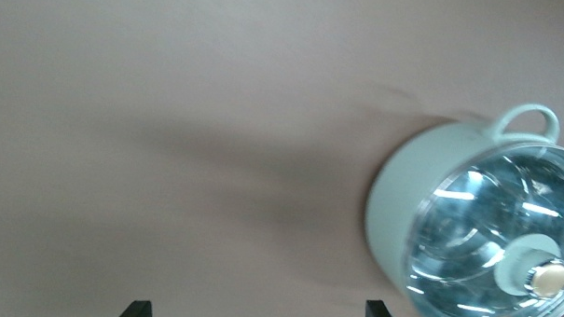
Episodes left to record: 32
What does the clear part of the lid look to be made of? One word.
Glass

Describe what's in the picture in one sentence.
A pale green pot with a see-through lid and a loop handle sits at the right side of a plain greyish-brown surface, with two dark gripper tips at the bottom edge.

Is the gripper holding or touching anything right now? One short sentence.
No, the gripper isn't holding or touching anything.

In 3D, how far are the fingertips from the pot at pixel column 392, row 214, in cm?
about 28.3 cm

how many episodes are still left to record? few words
32 episodes

